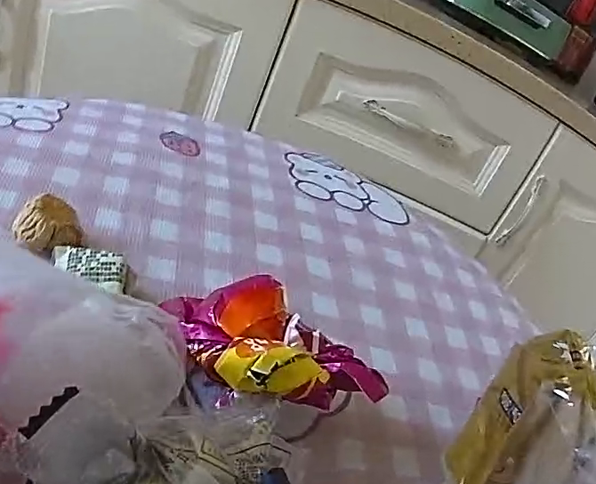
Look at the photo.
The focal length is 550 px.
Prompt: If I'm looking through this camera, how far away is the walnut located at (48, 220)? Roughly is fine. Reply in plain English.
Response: About 8in from the camera.

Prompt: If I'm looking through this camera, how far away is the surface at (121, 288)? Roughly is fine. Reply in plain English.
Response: About 7in from the camera.

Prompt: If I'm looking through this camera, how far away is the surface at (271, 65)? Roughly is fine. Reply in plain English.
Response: About 28in from the camera.

